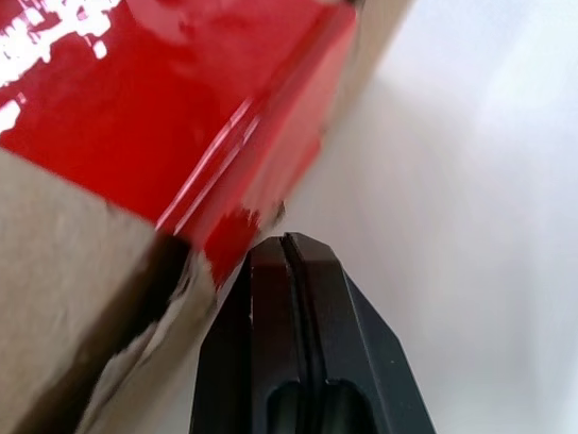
[request] Give me the range from the camera to the spot at pixel (320, 318). [mm] No need to be exact. Answer in JSON.
[reply] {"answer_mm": 65}
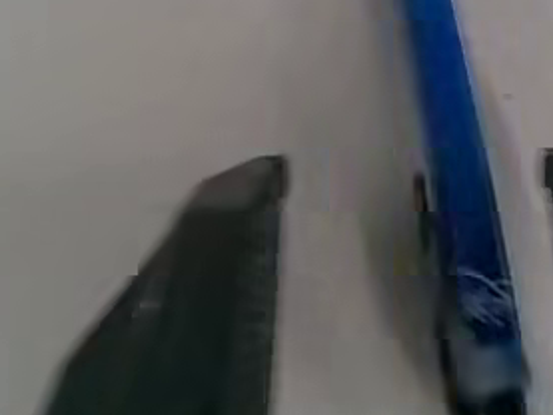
[request] Give me the range from the camera to the blue cutter at pixel (426, 16). [mm] No need to be exact. Answer in JSON.
[reply] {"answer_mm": 96}
